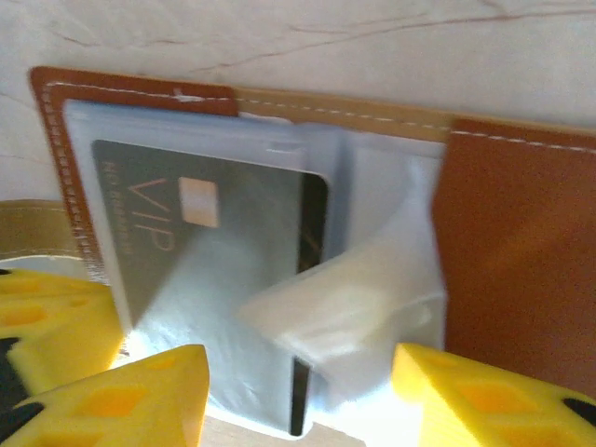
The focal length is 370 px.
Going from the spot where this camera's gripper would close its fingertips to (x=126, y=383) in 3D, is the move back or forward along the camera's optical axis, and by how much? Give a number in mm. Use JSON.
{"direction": "back", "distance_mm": 22}

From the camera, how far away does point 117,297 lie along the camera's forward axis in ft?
0.36

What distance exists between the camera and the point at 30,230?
0.12m

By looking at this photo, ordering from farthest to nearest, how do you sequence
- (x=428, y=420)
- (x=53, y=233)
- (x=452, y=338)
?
(x=53, y=233) > (x=452, y=338) > (x=428, y=420)

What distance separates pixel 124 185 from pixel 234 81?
0.04 meters

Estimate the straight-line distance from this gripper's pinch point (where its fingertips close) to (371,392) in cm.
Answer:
2.4

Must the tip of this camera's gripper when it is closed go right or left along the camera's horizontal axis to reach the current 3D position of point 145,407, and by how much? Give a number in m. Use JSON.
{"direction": "left", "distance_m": 0.027}

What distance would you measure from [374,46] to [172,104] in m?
0.05

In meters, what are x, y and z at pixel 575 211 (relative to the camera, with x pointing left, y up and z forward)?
(-0.054, 0.002, 0.069)

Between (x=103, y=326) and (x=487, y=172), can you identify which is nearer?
(x=487, y=172)

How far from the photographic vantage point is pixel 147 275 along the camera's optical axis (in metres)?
0.10

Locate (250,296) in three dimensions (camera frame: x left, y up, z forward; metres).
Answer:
(0.011, -0.019, 0.095)

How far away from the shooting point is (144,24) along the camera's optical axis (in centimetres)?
8.1

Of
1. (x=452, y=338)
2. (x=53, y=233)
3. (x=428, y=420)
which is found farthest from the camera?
(x=53, y=233)

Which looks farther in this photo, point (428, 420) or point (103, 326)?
point (103, 326)

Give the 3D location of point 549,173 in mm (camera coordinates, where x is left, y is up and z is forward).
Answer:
(-48, 10, 68)

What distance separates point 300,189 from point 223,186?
18mm

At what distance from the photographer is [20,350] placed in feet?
0.27

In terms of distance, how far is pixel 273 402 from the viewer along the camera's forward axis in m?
0.11

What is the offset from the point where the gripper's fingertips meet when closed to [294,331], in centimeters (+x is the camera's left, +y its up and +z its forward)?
(0.1, 0.8, 0.2)

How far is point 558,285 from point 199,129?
84 mm

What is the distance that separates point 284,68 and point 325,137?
1.7cm

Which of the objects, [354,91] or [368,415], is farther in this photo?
[368,415]

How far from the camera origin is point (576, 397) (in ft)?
0.21

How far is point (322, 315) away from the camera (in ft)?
0.30

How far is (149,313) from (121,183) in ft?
0.13

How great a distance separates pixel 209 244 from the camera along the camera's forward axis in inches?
3.62
